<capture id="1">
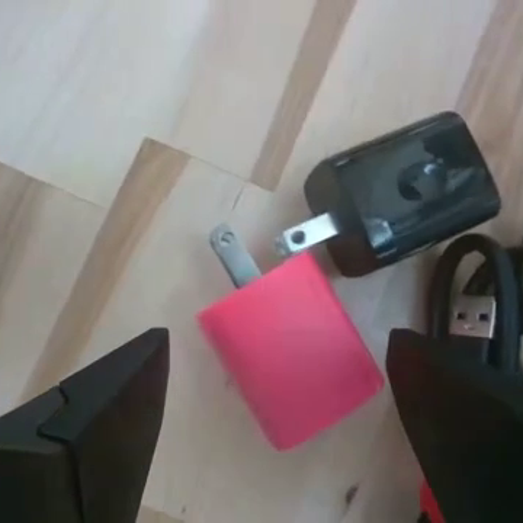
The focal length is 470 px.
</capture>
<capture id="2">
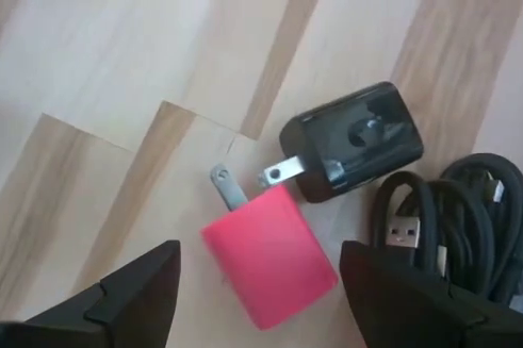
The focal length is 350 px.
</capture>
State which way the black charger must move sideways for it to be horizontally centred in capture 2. left
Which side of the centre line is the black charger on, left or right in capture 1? right
